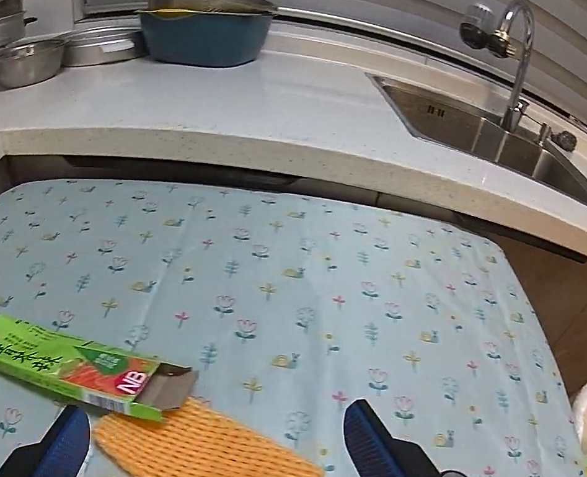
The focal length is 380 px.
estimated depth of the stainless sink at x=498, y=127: 86.3 centimeters
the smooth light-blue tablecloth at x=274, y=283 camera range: 33.7 centimeters
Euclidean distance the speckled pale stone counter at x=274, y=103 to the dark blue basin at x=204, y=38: 23.6 centimeters
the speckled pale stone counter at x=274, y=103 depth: 52.7 centimeters
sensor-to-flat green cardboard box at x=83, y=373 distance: 19.7 centimeters
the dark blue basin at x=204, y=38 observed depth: 62.1 centimeters
